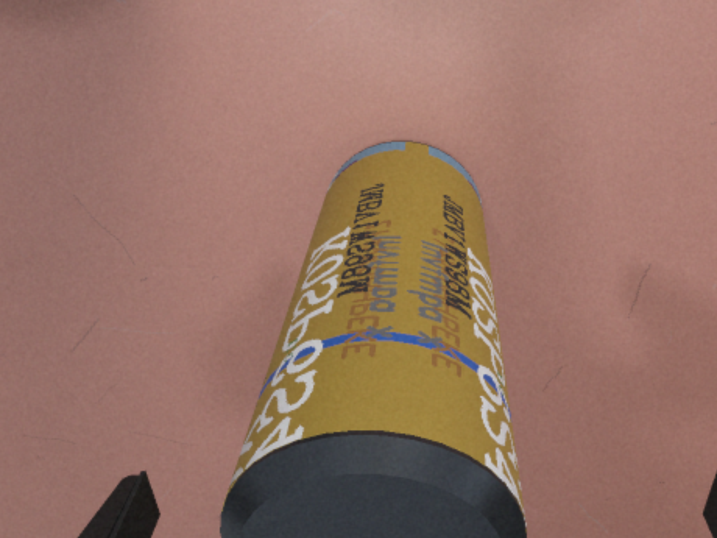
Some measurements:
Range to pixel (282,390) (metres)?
About 0.117 m.
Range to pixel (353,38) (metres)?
About 0.195 m.
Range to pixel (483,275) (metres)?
About 0.159 m.
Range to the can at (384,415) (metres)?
About 0.102 m.
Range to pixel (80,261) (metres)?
About 0.247 m.
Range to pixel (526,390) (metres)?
About 0.258 m.
